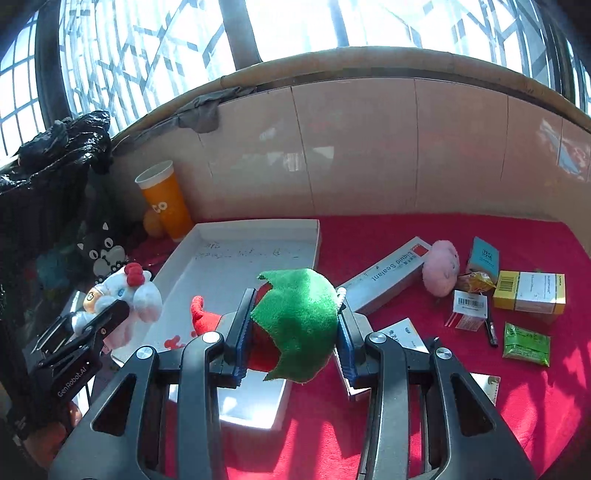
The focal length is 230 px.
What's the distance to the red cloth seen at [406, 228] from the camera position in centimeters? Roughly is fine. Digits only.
36
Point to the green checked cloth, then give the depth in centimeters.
No green checked cloth in view.
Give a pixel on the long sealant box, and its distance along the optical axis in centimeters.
[388, 277], 26 cm
